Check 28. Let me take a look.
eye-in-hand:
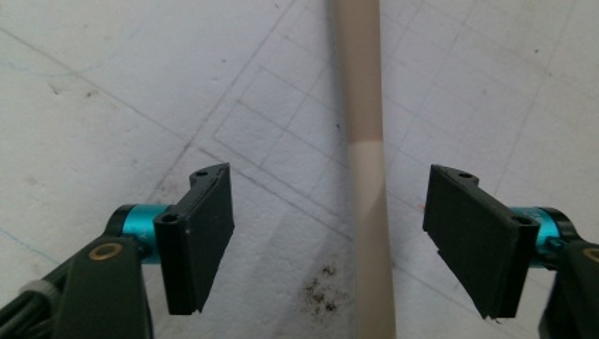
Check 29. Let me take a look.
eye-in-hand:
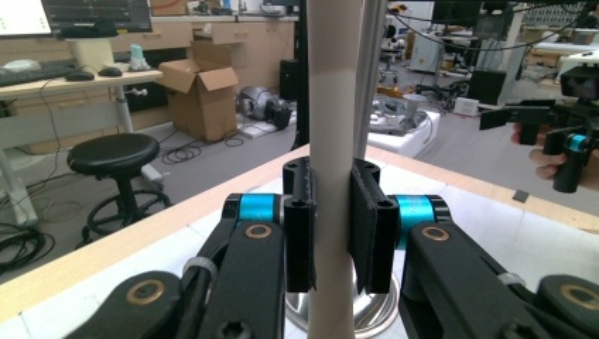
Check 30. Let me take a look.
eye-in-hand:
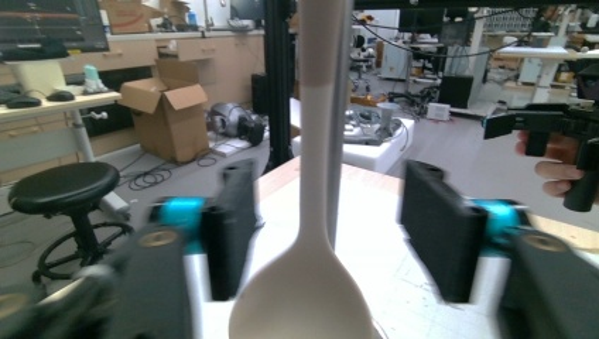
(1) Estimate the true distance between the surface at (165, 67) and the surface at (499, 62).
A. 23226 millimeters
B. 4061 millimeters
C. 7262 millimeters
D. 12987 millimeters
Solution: B
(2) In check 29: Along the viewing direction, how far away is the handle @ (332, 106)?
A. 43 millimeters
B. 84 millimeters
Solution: B
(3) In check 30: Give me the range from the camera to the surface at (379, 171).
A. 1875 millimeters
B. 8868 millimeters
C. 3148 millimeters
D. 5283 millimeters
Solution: A
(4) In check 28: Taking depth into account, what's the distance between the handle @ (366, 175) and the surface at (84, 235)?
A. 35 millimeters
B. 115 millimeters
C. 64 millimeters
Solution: B
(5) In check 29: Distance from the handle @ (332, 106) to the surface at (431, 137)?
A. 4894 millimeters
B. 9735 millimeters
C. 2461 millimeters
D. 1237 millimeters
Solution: C
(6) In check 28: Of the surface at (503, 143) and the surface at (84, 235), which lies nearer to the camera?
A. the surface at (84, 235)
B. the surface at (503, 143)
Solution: A
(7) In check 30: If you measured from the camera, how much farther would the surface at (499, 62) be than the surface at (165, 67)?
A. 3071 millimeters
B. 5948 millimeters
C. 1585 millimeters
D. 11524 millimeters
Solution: C
